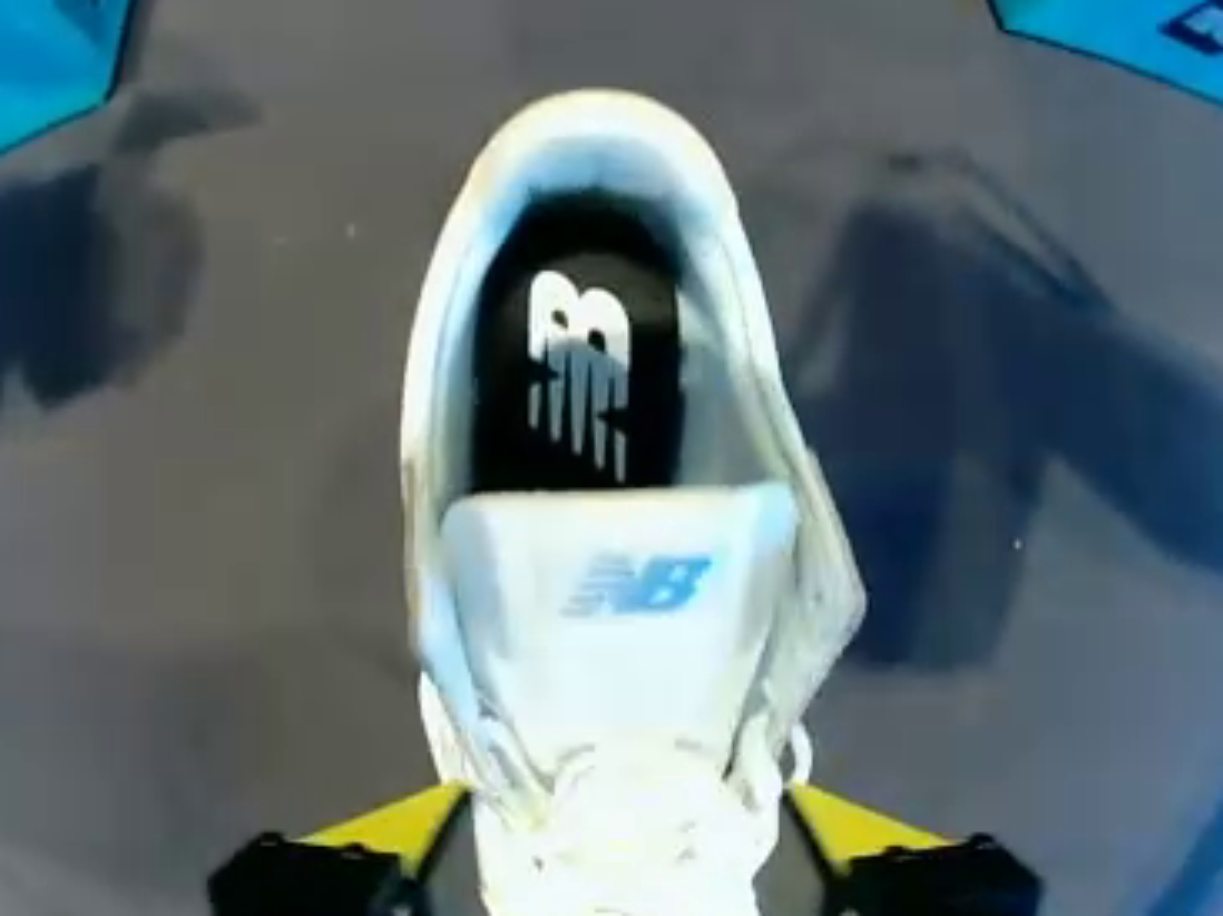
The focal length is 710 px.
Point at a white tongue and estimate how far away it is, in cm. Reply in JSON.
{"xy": [616, 610], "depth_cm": 12.6}
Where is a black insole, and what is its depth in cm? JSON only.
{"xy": [563, 379], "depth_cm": 19.0}
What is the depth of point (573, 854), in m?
0.149
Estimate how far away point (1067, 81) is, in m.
0.246
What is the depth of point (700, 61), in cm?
22.9
